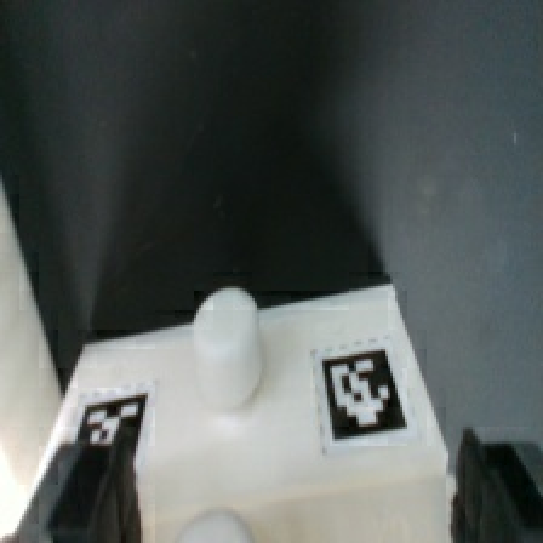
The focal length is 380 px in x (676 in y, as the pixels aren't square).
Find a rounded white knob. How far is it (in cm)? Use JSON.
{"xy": [226, 335], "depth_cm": 10.3}
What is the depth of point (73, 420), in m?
0.117
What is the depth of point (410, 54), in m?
0.115
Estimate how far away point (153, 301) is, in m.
0.135
